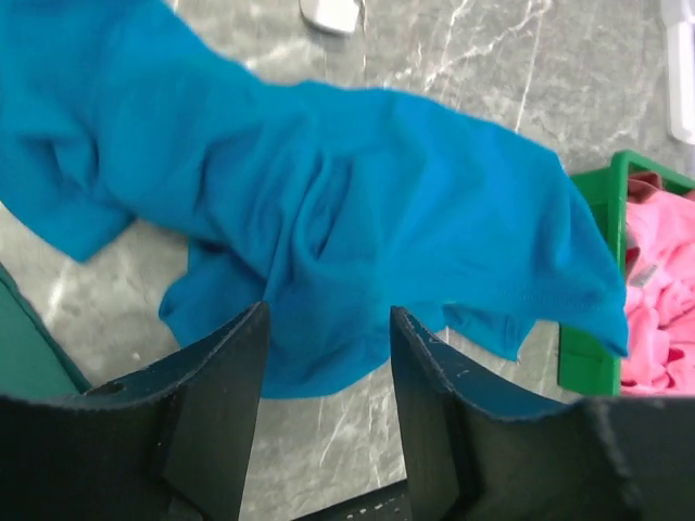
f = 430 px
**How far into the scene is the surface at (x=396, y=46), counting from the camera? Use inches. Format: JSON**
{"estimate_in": 12.6}

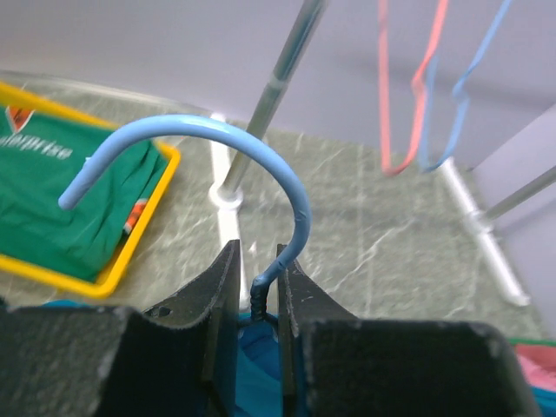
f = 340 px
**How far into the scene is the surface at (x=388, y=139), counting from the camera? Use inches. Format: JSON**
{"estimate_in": 30.9}

